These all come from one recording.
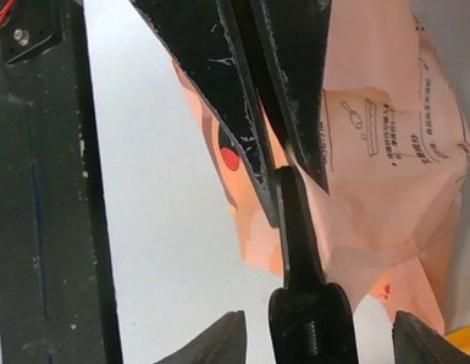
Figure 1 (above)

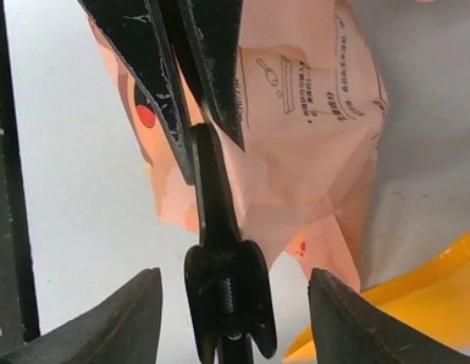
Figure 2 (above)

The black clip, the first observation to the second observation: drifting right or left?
Left
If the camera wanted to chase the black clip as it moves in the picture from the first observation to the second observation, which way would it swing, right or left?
Left
